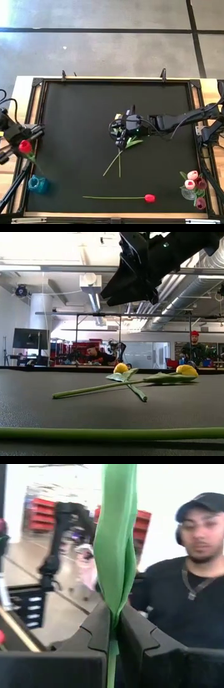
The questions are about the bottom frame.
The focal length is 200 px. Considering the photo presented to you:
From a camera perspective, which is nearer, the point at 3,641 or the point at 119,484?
the point at 119,484

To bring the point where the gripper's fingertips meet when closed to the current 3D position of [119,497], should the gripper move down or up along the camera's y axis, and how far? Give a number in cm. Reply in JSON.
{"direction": "up", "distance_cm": 5.2}

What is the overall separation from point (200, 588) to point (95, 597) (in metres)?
2.508

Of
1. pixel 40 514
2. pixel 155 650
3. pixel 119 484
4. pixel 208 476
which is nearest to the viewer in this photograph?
pixel 155 650

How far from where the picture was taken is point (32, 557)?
4372mm

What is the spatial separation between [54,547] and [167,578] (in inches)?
18.93

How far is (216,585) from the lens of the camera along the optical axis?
0.639 meters

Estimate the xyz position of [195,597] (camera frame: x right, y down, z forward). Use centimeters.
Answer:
(26.2, 6.8, 66.0)

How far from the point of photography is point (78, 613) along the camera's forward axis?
8.121 ft

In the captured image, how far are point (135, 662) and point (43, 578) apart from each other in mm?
909

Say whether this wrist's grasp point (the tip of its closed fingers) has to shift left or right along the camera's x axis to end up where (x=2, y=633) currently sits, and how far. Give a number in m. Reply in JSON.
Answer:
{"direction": "left", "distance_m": 0.305}

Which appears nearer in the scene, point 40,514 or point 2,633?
point 2,633

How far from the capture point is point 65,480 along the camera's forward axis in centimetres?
456.1

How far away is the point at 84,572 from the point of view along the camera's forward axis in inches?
114.50

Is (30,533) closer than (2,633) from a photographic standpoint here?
No

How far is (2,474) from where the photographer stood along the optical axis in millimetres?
632

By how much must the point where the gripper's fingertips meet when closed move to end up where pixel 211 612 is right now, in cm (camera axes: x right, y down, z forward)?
(29.5, 8.9, 51.9)

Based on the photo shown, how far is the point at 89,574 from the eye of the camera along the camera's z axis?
2853mm

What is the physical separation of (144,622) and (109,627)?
14 mm

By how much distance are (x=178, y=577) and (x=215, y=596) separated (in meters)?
0.127

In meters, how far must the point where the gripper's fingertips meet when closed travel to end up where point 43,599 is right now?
0.859

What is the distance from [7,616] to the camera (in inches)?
25.62

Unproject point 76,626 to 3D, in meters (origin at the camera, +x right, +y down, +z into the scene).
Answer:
(-0.389, 0.556, 2.180)

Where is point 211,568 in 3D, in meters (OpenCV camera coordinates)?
(0.307, -0.022, 0.651)

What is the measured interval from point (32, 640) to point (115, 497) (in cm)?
58.1

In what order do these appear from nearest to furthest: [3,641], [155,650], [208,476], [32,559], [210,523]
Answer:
1. [155,650]
2. [3,641]
3. [210,523]
4. [208,476]
5. [32,559]

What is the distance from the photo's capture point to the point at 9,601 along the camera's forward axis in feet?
2.366
